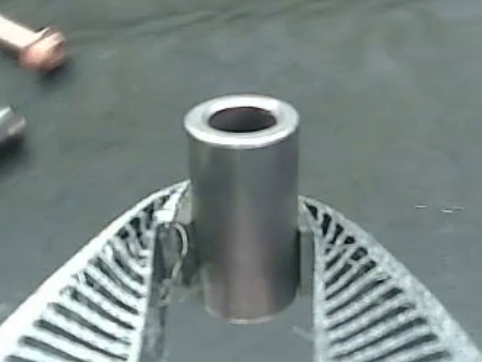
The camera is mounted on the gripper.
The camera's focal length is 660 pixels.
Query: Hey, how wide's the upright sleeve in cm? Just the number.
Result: 2.0
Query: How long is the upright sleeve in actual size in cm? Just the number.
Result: 4.4
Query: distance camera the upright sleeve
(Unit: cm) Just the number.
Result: 11.5
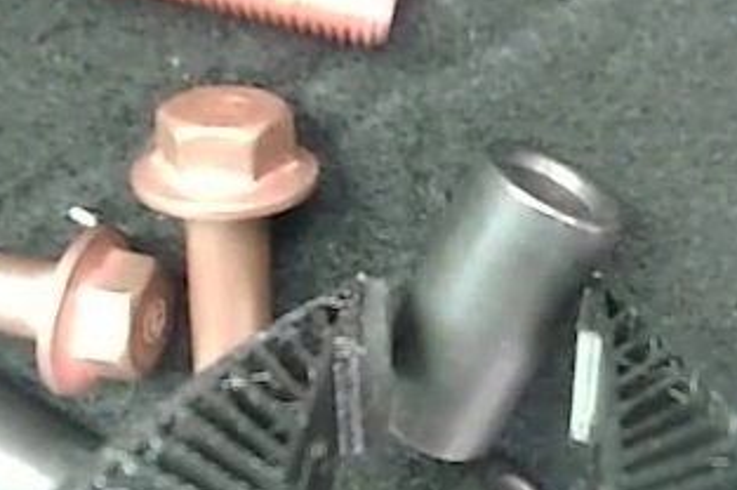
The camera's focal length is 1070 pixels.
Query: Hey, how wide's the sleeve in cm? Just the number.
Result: 1.9
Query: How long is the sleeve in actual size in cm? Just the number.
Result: 4.2
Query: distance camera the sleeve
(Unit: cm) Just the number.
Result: 13.4
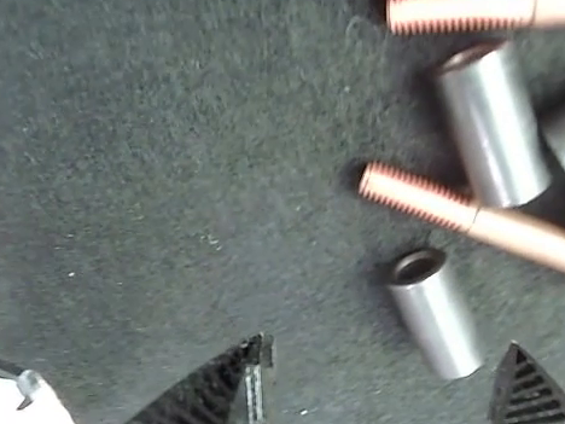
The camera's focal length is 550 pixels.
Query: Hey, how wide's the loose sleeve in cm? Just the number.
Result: 1.9
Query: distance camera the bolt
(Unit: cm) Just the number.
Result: 15.0
